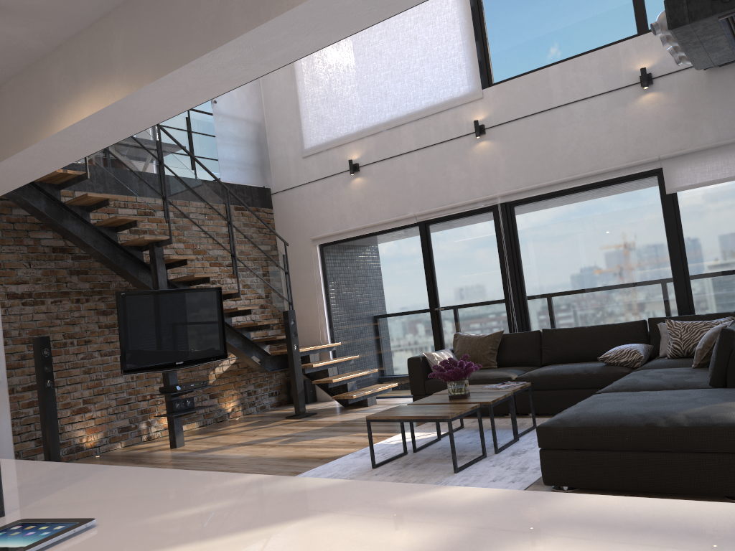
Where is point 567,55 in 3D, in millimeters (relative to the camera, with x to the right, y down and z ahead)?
(2012, -2313, 6406)

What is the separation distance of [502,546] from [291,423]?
6.14m

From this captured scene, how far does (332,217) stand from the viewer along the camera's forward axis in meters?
8.15

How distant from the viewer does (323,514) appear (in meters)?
1.01

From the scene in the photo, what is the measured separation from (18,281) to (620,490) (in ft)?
17.6

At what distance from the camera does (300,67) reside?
8.38 metres

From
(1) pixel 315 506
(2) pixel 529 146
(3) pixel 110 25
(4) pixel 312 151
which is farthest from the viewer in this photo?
(4) pixel 312 151

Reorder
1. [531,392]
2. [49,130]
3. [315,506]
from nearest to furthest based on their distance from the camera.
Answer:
[315,506], [49,130], [531,392]

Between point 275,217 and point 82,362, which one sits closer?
point 82,362

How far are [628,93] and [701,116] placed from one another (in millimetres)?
691

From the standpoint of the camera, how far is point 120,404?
6.56 metres

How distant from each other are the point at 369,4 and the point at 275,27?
39 cm

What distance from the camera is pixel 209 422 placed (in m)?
7.43

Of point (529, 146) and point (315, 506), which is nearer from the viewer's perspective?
point (315, 506)

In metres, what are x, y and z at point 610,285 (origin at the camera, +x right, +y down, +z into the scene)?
(2.39, 0.01, 6.25)

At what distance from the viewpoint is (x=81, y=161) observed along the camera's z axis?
6.49 m

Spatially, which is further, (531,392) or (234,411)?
(234,411)

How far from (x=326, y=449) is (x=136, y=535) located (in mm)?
4201

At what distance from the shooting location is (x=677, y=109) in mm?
5768

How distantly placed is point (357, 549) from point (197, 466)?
4594 millimetres

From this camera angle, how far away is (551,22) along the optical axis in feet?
21.3

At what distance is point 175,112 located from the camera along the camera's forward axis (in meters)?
3.40

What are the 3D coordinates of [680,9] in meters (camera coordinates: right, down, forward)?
(1.83, -1.61, 3.72)
